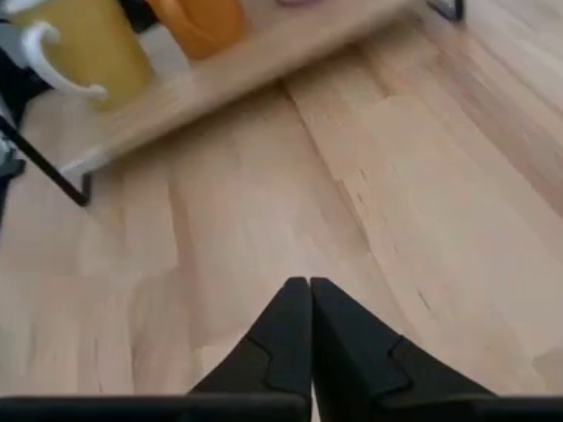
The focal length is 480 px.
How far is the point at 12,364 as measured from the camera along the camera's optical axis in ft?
1.209

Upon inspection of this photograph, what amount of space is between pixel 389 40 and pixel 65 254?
369 mm

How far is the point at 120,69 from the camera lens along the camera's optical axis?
17.70 inches

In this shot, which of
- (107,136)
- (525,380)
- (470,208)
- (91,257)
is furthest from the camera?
(107,136)

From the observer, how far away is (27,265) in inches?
17.34

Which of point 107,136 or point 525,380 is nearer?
point 525,380

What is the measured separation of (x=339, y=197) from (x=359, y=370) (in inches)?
11.76

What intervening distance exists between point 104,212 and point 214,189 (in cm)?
11.6

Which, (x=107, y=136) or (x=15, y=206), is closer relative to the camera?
(x=107, y=136)

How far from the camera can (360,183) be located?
0.364m

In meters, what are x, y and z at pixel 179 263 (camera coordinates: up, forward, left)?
(-0.042, 0.376, 0.082)

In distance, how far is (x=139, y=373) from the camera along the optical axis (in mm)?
324

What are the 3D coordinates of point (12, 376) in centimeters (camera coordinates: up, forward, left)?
(-12.9, 36.1, 20.9)

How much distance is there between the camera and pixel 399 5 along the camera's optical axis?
42.1cm

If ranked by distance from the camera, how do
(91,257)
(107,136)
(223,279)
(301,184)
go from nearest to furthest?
(223,279), (301,184), (91,257), (107,136)

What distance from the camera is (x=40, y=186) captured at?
51.6 centimetres

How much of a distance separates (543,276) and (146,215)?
312 millimetres

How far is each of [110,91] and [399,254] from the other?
1.039 feet

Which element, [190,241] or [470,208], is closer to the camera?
[470,208]

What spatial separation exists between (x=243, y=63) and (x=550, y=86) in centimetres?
25.5

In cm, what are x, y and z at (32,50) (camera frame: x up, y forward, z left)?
(13.3, 38.7, 20.6)

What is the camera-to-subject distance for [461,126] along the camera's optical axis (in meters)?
0.366

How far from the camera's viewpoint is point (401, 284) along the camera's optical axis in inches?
11.85
